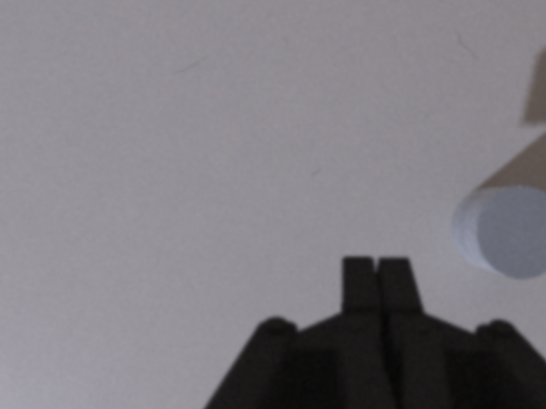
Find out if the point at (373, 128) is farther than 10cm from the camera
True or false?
true
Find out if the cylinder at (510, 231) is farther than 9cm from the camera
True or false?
true
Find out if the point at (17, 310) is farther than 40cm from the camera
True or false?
false
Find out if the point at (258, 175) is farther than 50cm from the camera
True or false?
false
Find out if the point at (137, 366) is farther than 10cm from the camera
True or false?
true
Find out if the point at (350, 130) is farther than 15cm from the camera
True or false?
true
